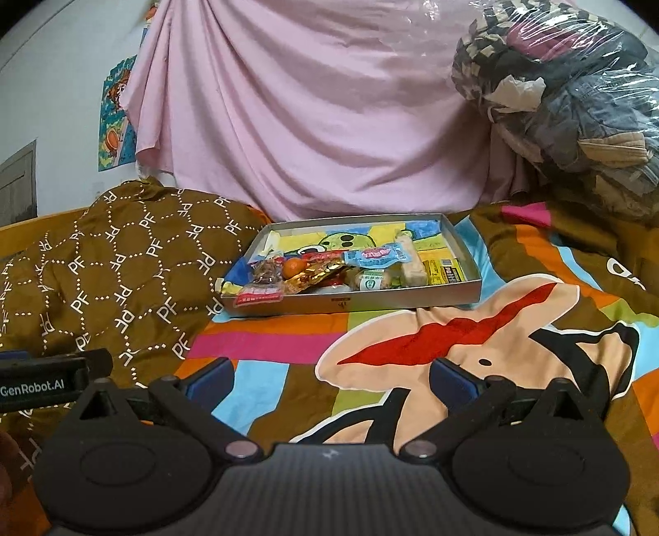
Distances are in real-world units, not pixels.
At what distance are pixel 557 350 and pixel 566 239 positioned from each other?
282mm

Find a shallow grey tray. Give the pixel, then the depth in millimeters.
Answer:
[412, 295], 367 millimeters

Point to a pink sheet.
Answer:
(309,123)

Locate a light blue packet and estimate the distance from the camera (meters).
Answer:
[377,256], 0.414 meters

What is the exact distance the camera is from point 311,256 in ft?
1.679

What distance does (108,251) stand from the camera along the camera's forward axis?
0.412m

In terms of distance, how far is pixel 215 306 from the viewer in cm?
43.7

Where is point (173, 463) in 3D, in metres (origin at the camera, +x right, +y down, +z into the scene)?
(-0.030, 0.034, 0.045)

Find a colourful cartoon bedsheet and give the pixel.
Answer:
[433,351]

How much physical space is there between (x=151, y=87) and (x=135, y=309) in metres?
0.621

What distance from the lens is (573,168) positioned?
0.353 m

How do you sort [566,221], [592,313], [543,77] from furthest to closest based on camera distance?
[566,221] > [543,77] > [592,313]

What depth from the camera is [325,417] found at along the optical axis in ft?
0.855

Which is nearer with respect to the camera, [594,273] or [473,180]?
[594,273]

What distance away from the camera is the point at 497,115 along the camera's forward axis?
0.440 metres

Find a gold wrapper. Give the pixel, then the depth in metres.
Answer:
(317, 273), 0.413 metres

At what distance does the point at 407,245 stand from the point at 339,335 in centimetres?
17.6

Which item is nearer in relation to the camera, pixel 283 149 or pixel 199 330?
pixel 199 330

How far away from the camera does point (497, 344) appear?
11.27 inches

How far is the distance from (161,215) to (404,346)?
46.2 centimetres

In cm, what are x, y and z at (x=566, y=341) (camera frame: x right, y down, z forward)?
(21.5, 5.0, 21.7)

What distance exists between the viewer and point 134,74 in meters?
0.514

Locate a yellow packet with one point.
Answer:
(445, 273)
